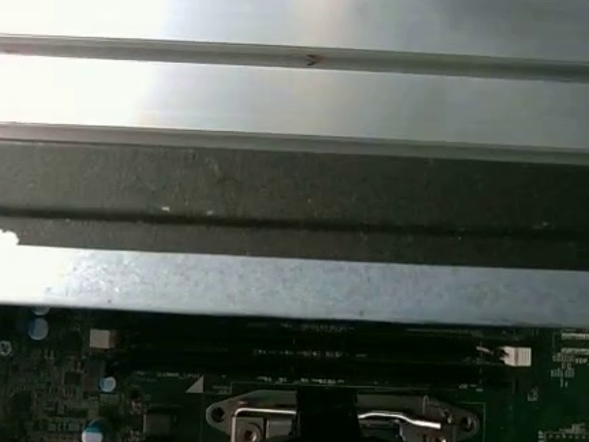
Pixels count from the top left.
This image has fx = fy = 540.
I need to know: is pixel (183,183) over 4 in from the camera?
no
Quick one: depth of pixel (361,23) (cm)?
about 24.2 cm
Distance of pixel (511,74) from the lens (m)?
about 0.245 m
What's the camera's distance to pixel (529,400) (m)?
about 0.209 m
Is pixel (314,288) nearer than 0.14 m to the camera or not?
yes
